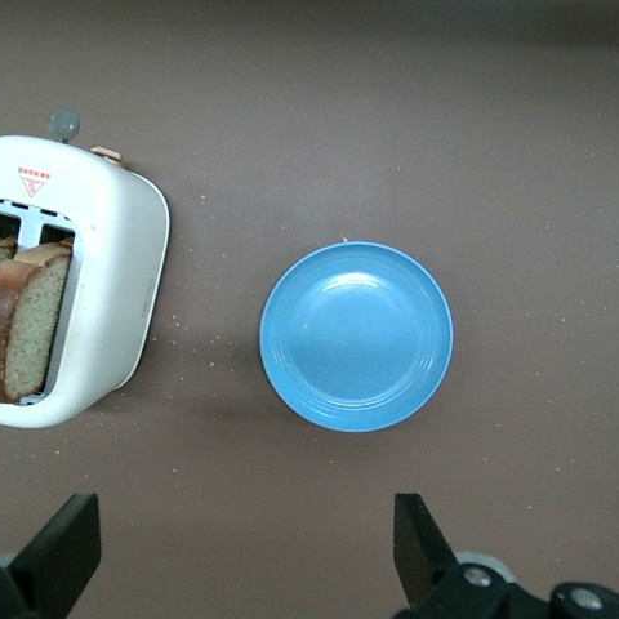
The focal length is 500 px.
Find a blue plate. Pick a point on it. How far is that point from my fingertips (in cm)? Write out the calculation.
Where the fingertips would meet: at (249, 504), depth ≈ 16.4 cm
Blue plate: at (356, 337), depth ≈ 52.7 cm
Ahead = object depth − fingertip depth = 52.7 − 16.4 = 36.3 cm
Right of the fingertips ≈ 9.0 cm
Down from the fingertips ≈ -3.9 cm
Distance = √(ahead² + right² + down²) = √(36.3² + 9.0² + (-3.9)²) = 37.6 cm
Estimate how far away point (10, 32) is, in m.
0.501
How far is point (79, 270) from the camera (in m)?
0.371
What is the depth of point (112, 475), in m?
0.552
